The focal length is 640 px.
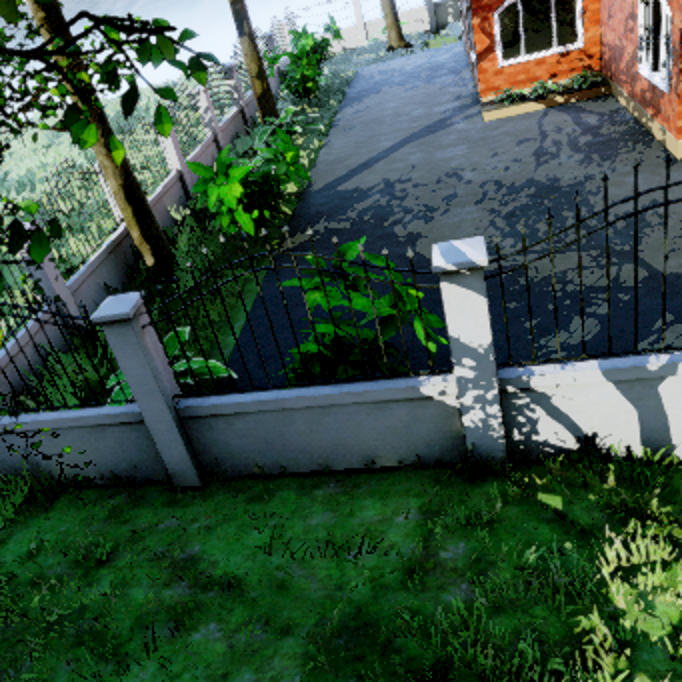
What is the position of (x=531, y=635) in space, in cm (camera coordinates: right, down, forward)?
(136, 217, 506)

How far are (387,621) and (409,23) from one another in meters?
30.3

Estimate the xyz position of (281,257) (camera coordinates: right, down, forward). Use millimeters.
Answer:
(-1268, -1701, 12714)

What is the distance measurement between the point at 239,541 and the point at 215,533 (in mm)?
320

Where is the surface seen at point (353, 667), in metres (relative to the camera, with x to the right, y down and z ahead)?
(0.05, 2.49, 5.05)

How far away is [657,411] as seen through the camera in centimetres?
617

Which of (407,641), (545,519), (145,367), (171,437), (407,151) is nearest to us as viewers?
(407,641)

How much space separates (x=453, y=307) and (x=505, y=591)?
2.28m

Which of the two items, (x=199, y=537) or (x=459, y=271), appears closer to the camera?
(x=459, y=271)

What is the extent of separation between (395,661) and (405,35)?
31461mm

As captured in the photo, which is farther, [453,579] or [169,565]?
[169,565]

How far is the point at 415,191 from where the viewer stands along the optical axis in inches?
554

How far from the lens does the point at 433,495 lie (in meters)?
6.42

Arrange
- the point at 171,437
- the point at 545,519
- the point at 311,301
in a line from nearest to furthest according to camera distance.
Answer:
the point at 545,519 → the point at 171,437 → the point at 311,301

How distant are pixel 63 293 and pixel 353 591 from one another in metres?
7.31

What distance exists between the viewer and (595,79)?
16.4 metres

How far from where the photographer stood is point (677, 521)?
5580 millimetres

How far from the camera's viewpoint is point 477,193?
1320cm

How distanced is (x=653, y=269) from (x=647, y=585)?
5.46m

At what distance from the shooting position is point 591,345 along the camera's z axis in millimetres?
8332

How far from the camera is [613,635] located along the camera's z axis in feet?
16.3

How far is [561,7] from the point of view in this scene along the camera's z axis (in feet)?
53.9

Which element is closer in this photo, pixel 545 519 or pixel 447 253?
pixel 447 253
